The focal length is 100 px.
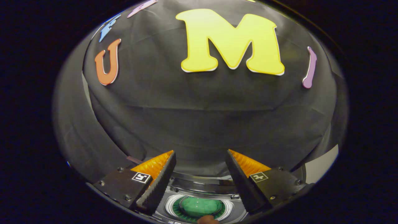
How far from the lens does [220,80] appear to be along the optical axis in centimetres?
33.7

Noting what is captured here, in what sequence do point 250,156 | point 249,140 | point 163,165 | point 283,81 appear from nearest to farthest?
point 163,165 → point 283,81 → point 249,140 → point 250,156

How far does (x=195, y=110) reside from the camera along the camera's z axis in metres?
0.425

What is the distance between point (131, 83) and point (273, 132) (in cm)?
80.9

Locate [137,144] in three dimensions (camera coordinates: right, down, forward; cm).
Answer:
(-56.9, 31.6, 71.1)

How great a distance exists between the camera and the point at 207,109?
414mm

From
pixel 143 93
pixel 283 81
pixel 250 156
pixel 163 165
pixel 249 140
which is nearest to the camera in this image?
pixel 163 165

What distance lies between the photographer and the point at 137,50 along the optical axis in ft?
0.911

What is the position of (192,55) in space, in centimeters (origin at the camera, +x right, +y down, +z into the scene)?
(-3.4, -23.2, 28.6)

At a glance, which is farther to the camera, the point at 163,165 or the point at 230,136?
the point at 230,136

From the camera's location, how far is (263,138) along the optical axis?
1.568ft

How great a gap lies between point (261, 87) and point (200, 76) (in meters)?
0.239

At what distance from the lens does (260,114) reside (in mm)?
395

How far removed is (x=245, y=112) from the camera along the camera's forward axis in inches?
15.75

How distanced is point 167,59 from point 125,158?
3.543 ft

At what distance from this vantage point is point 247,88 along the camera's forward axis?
33.9 cm

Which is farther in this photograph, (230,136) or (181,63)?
(230,136)

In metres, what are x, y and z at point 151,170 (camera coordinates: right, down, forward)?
(-0.055, 0.071, 0.082)

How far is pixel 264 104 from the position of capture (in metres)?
0.362

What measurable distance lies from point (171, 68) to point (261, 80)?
1.122 ft

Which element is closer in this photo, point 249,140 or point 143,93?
point 143,93

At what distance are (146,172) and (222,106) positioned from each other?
367 millimetres

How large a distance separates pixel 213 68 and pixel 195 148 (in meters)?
0.509
